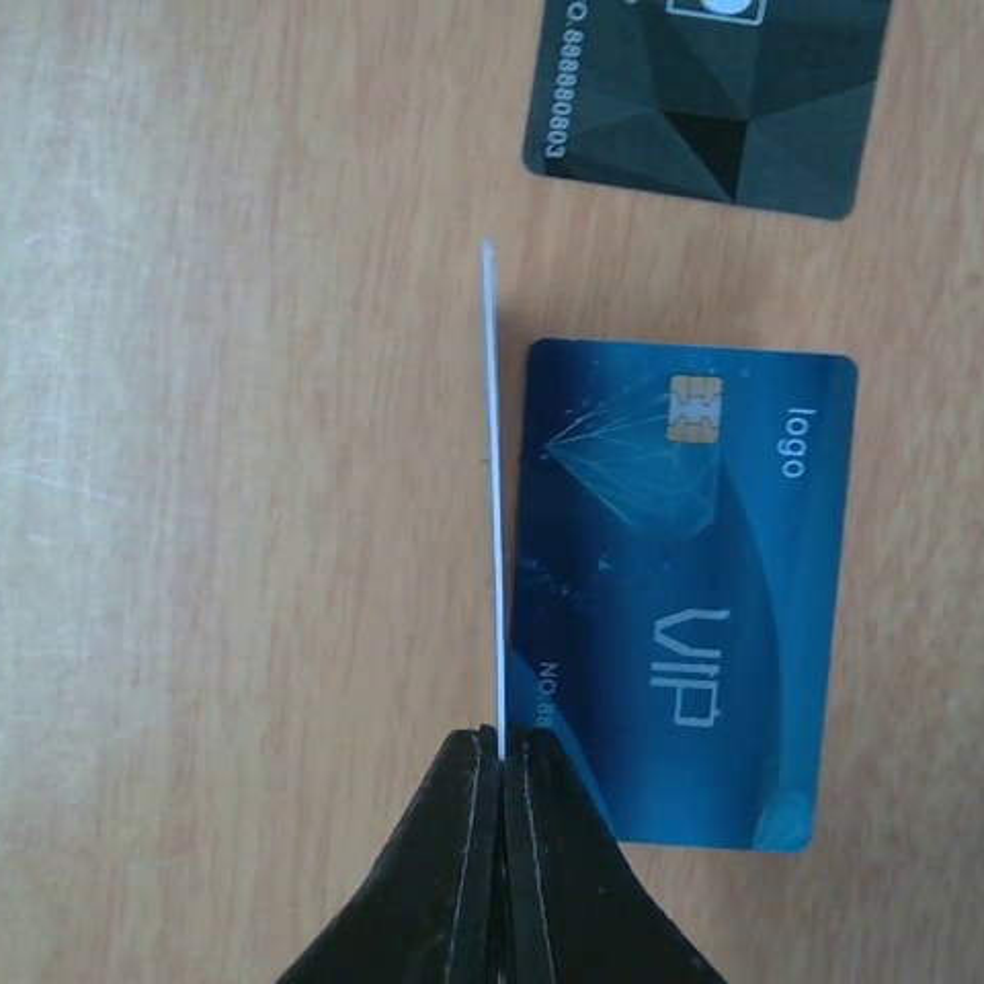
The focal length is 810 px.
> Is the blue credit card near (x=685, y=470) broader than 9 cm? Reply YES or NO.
NO
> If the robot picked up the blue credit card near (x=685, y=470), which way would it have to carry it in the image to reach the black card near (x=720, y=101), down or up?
up
